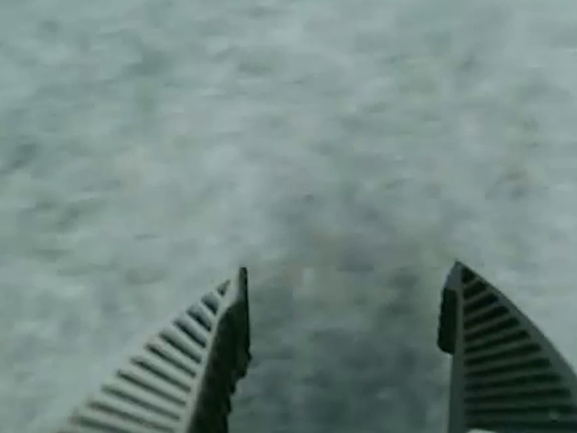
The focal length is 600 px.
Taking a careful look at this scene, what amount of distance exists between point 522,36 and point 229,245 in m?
0.160

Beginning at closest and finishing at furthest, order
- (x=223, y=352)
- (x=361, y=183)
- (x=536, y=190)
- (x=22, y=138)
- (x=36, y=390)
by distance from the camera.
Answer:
(x=223, y=352), (x=36, y=390), (x=22, y=138), (x=361, y=183), (x=536, y=190)

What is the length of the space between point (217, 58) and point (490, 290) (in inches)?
4.77

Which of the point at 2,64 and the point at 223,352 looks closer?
the point at 223,352

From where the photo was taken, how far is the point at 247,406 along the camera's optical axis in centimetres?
15.9

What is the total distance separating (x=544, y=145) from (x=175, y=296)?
0.491 feet

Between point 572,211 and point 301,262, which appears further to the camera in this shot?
point 572,211

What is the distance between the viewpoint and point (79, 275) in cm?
15.9

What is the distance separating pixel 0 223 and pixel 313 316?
86 mm

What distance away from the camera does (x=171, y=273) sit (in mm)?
165

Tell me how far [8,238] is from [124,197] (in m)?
0.030

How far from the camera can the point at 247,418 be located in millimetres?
158

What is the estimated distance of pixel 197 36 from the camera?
0.643ft

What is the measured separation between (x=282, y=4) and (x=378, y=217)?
0.085 meters

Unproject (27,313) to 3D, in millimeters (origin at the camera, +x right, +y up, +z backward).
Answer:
(-64, -24, -152)

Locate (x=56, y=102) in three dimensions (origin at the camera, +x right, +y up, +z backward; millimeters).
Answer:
(-66, 33, -174)

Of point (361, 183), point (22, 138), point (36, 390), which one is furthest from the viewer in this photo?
point (361, 183)

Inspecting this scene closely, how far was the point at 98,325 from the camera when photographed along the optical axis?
15.6 cm

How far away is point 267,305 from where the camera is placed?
17.0cm

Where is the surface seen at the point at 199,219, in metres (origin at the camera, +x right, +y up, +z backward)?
(-0.025, -0.001, -0.173)

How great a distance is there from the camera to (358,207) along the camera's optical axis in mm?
190

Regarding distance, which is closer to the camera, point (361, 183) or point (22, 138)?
point (22, 138)

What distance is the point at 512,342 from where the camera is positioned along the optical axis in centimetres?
10.0
